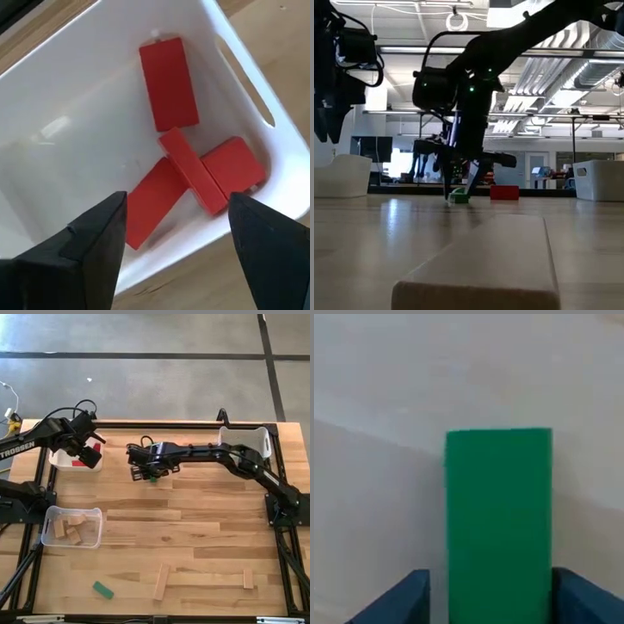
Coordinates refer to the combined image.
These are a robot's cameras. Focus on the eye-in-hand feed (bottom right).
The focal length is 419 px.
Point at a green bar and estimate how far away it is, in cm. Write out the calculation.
Pixel: (498, 577)
Edges: (448, 584), (551, 584)
Apparent size = 551 − 448 = 103 px
True size ≈ 2.3 cm
Depth = focal length × true size ÷ apparent size = 419 × 2.3 ÷ 103 = 9.4 cm
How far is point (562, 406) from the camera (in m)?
0.106
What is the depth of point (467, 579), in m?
0.095
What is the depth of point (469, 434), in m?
0.093
